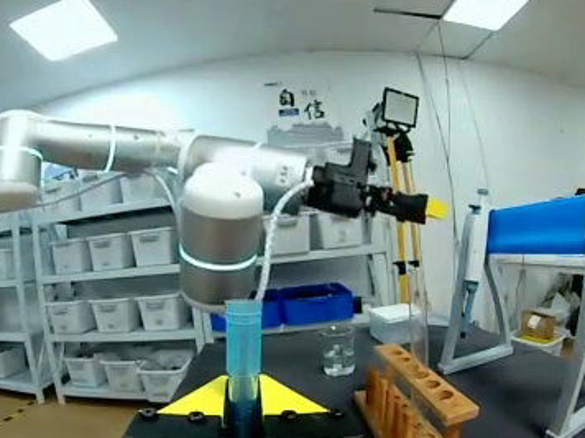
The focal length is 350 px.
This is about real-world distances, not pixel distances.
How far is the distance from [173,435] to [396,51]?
3.341 m

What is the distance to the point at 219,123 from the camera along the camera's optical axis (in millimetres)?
2643

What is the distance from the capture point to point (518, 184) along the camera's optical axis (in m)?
2.808

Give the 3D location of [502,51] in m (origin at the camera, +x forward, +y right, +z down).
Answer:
(2.675, 2.112, -1.682)

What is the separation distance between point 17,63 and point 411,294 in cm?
305.2

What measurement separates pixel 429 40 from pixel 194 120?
2159 millimetres

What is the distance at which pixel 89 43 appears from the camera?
6.479 feet

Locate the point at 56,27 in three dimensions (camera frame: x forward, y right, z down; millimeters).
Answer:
(1654, -1492, -1353)

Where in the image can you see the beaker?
(340, 348)

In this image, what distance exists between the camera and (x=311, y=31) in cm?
248.5

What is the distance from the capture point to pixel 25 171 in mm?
479

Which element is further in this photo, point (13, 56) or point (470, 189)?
point (470, 189)

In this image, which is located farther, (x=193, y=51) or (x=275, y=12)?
(x=193, y=51)

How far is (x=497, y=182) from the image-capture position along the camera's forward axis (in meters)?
2.788

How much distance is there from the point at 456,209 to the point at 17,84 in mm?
3936

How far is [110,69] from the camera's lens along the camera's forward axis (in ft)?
8.070

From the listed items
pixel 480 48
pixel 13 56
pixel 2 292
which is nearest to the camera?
pixel 13 56

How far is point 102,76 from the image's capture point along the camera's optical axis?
2.510 m
